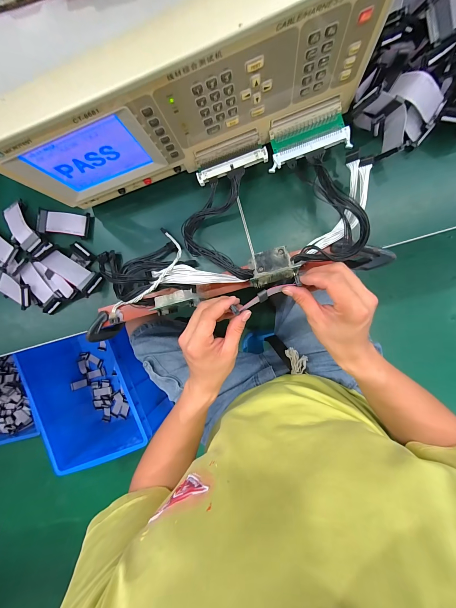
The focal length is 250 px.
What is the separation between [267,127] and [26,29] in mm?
256

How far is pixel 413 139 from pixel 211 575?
51.3 cm

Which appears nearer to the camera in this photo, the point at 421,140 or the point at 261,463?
the point at 261,463

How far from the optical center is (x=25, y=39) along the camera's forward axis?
0.748 feet

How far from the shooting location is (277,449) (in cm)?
27.9

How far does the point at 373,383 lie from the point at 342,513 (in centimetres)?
17.8

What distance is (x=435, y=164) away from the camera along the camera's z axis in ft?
1.15

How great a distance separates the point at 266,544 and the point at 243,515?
28 millimetres

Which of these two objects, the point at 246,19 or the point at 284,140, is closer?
the point at 246,19

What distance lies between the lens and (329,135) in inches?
12.96

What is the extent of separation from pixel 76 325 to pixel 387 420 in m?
0.53

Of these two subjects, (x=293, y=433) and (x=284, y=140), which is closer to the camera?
(x=293, y=433)

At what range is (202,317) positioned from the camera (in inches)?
12.41

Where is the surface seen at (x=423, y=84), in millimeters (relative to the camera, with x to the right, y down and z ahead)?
(241, -271, 309)

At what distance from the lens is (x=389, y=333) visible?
1.11 metres

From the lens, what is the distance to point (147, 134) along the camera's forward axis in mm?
283

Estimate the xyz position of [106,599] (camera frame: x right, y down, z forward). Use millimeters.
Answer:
(-95, 230, 196)

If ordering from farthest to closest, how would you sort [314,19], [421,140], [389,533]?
[421,140], [314,19], [389,533]

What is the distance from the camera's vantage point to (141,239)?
0.42 metres

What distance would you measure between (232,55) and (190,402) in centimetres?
38.9

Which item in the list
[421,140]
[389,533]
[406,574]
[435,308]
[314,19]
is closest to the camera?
[406,574]

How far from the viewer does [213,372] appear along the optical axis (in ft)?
1.07

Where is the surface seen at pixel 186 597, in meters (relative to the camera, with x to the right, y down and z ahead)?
(-0.028, 0.200, 0.171)
